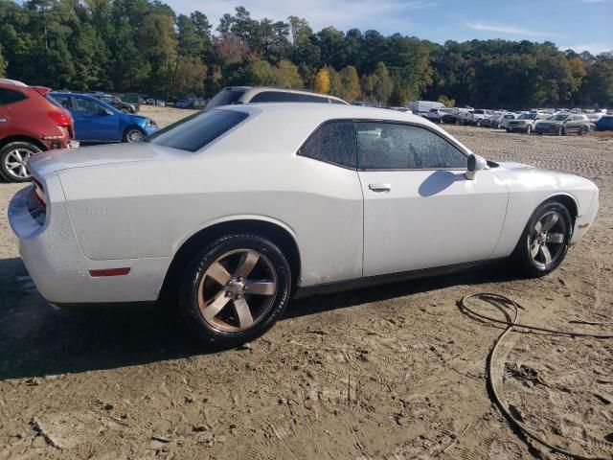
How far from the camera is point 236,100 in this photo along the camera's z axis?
9617mm

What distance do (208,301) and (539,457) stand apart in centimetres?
195

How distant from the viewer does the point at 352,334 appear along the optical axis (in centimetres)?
352

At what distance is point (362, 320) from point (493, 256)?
1382 millimetres

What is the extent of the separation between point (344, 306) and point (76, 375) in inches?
77.4

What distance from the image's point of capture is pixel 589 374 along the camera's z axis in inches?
124

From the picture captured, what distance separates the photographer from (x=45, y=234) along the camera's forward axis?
2699mm

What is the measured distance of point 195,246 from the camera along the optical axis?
9.94 ft

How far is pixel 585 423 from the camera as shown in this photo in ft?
8.70

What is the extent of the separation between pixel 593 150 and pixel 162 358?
74.9 feet

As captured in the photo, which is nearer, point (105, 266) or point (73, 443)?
point (73, 443)

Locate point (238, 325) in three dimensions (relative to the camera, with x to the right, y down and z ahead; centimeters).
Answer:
(-43, 60, 322)

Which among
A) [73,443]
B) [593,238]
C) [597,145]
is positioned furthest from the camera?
[597,145]

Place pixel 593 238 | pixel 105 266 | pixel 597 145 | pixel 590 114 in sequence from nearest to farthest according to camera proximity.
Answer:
pixel 105 266, pixel 593 238, pixel 597 145, pixel 590 114

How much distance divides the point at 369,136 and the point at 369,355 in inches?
60.8

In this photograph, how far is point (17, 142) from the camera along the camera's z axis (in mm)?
7965

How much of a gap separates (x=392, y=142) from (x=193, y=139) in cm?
145

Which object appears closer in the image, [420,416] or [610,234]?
[420,416]

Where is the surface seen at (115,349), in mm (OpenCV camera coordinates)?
(-1191, 743, 3184)

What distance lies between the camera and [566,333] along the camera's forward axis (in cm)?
367

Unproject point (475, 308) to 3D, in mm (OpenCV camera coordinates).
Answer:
(1351, 624, 4082)

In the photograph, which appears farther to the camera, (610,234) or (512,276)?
(610,234)

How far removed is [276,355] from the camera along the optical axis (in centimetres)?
322
